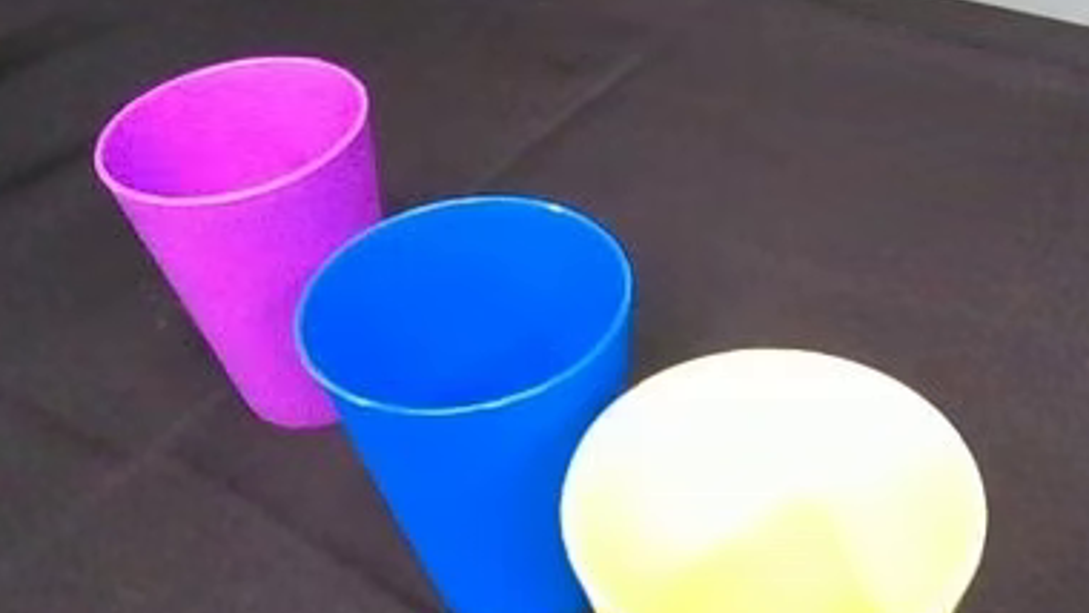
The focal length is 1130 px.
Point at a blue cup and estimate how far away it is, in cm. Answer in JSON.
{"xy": [462, 327], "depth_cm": 25.2}
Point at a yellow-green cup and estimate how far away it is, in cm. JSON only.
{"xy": [775, 517], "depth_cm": 21.4}
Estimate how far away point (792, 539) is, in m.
0.216
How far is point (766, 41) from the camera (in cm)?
44.5
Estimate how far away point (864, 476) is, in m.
0.198
